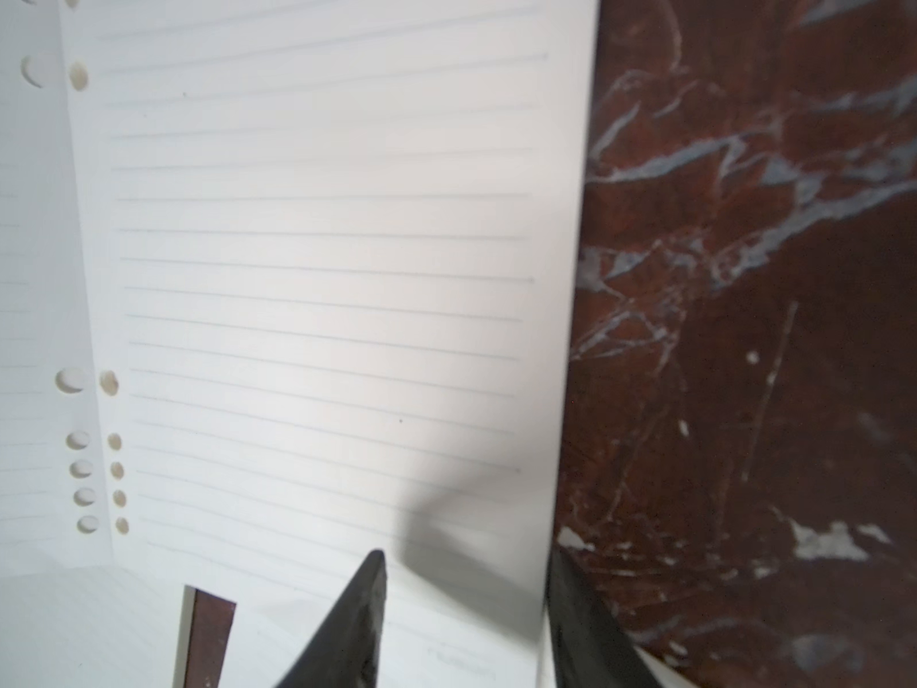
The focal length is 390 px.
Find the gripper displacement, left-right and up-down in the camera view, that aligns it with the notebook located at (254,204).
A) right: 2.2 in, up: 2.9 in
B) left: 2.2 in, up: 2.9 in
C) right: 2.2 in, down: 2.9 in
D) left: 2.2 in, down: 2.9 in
B

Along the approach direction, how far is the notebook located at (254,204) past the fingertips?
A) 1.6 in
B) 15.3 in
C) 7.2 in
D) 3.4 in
A

